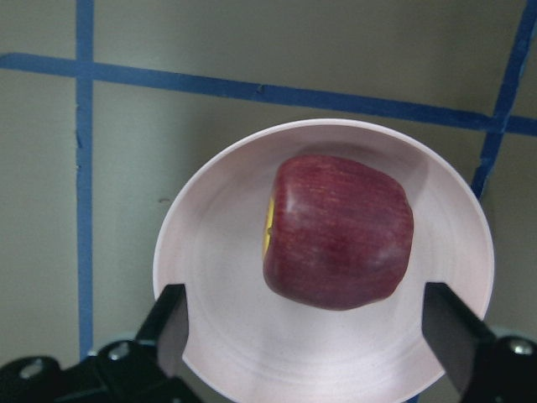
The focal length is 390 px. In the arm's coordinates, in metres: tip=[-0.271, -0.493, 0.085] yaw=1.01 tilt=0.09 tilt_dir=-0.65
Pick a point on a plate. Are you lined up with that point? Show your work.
Plate: at (262, 348)
Going straight down, the gripper lands at: (302, 281)
Gap right in the image ≈ -0.025 m
Gap up in the image ≈ -0.089 m
Image right, in the arm's axes = (cos(yaw), sin(yaw)) = (cos(1.01), sin(1.01)) = (0.532, 0.847)
Image up, in the arm's axes = (-sin(yaw), cos(yaw)) = (-0.847, 0.532)
Move = gap right × image right + gap up × image up = -0.025 × (0.532, 0.847) + (-0.089) × (-0.847, 0.532) = (0.062, -0.069) m
Target = tip + move = (-0.271, -0.493) + (0.062, -0.069) = (-0.209, -0.562) m
Length of the move = √(0.062² + (-0.069)²) = 0.093 m
Lined up (within 0.02 m)? 0.093 ≥ 0.02, so no
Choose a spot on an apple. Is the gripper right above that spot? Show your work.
Apple: at (340, 226)
Going straight down, the gripper lands at: (302, 281)
Gap right in the image ≈ 0.016 m
Gap up in the image ≈ 0.024 m
Image right, in the arm's axes = (cos(yaw), sin(yaw)) = (cos(1.01), sin(1.01)) = (0.532, 0.847)
Image up, in the arm's axes = (-sin(yaw), cos(yaw)) = (-0.847, 0.532)
Move = gap right × image right + gap up × image up = 0.016 × (0.532, 0.847) + 0.024 × (-0.847, 0.532) = (-0.012, 0.026) m
Target = tip + move = (-0.271, -0.493) + (-0.012, 0.026) = (-0.283, -0.467) m
Length of the move = √((-0.012)² + 0.026²) = 0.029 m
Lined up (within 0.02 m)? 0.029 ≥ 0.02, so no
